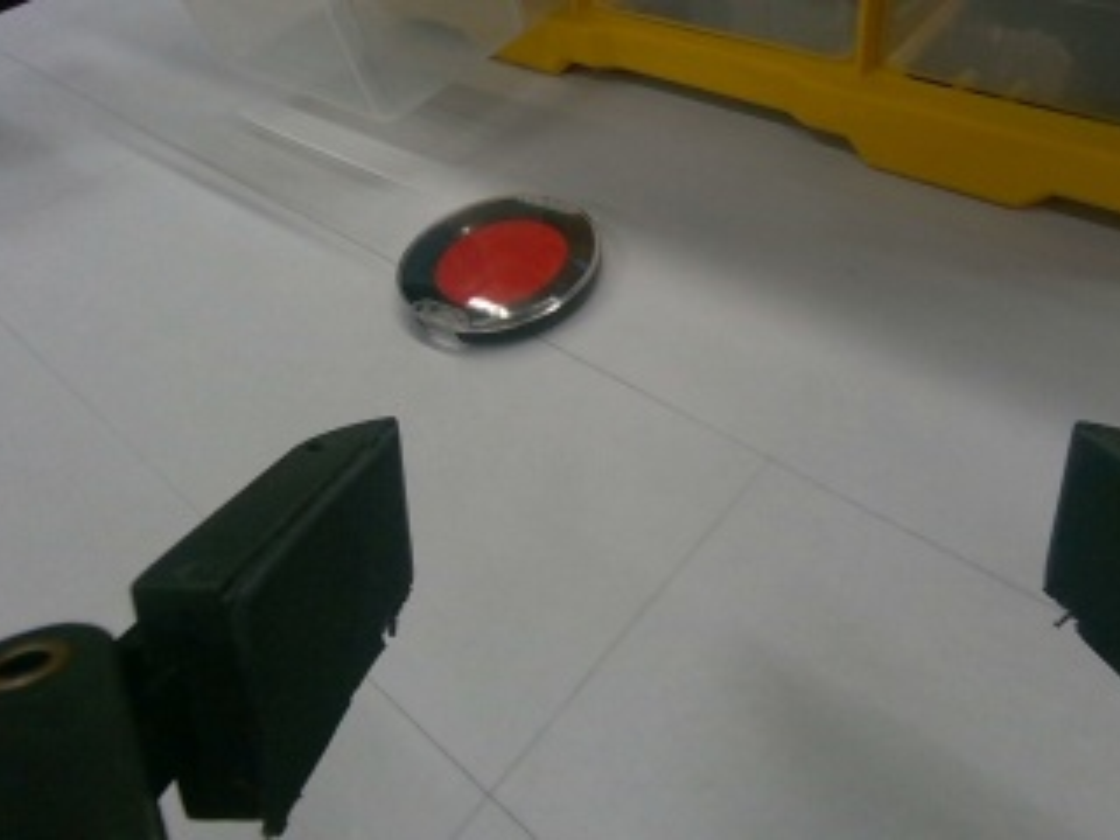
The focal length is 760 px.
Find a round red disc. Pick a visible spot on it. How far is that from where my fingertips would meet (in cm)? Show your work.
Where the fingertips would meet: at (716, 463), depth ~ 11.2 cm
Round red disc: at (502, 264), depth ~ 22.7 cm
Ahead = object depth - fingertip depth = 22.7 - 11.2 = 11.5 cm
Right of the fingertips ~ -5.5 cm
Down from the fingertips ~ -5.3 cm
Total distance = sqrt(ahead**2 + right**2 + down**2) = sqrt(11.5**2 + (-5.5)**2 + (-5.3)**2) = 13.8 cm
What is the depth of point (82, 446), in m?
0.213
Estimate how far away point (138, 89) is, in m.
0.356
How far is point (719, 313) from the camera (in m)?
0.215
